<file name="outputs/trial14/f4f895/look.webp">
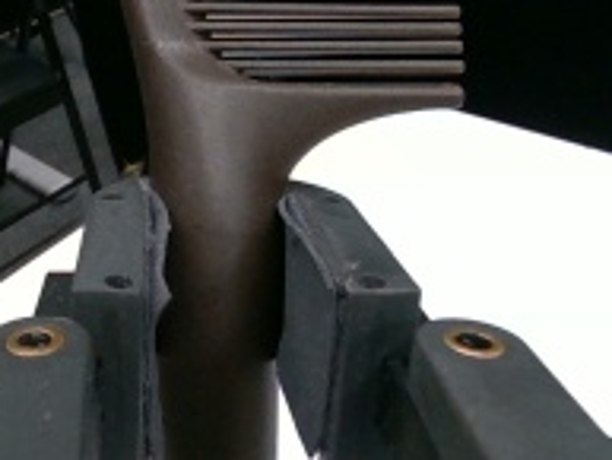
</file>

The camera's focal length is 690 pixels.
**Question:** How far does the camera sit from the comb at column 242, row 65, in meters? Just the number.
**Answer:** 0.101

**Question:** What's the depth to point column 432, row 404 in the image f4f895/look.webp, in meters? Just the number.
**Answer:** 0.073

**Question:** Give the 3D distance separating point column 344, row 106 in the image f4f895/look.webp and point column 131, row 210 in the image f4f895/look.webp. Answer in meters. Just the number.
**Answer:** 0.034

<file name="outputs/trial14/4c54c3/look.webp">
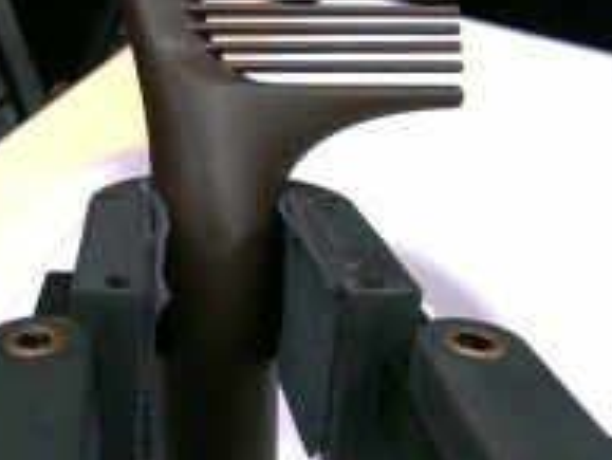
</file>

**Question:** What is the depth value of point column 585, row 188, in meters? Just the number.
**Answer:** 0.344

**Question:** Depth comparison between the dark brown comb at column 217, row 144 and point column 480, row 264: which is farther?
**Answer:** point column 480, row 264

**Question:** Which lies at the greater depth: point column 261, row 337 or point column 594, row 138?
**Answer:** point column 594, row 138

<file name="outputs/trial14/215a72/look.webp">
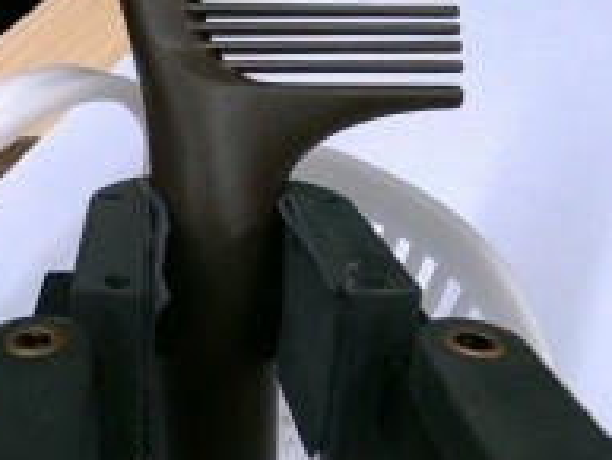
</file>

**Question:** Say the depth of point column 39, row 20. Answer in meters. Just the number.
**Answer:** 0.373

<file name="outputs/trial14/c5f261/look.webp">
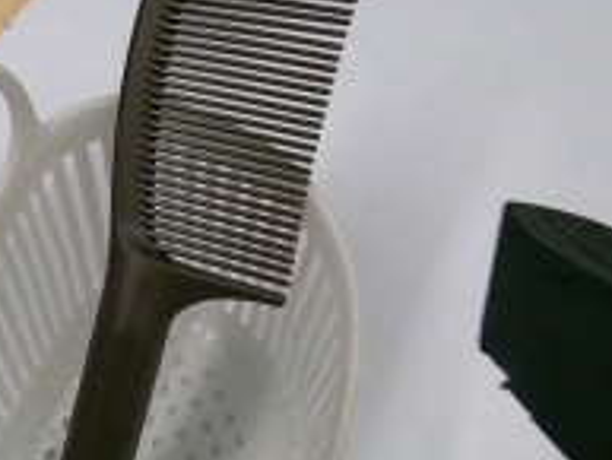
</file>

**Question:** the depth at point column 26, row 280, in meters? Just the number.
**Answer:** 0.179

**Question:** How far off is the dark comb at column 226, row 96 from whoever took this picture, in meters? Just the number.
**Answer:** 0.105

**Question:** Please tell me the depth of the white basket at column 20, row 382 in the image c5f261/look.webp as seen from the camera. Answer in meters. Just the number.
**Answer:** 0.197

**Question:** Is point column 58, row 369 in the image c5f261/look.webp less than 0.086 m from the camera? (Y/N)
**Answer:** N

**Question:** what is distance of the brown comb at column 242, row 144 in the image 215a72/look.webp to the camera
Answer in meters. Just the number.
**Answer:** 0.098

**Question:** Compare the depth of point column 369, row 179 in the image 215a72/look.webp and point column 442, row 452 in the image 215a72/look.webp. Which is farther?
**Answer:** point column 369, row 179 in the image 215a72/look.webp

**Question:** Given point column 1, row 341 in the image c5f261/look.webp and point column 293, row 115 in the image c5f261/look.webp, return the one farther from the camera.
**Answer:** point column 1, row 341 in the image c5f261/look.webp

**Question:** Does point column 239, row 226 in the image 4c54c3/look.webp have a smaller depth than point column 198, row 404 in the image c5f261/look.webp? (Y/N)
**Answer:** Y

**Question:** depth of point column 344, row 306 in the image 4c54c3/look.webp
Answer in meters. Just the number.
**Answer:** 0.081

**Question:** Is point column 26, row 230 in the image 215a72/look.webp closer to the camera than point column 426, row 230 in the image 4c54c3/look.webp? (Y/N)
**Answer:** Y

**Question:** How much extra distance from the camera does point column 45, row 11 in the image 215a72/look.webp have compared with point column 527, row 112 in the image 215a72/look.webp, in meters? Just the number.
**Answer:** 0.059

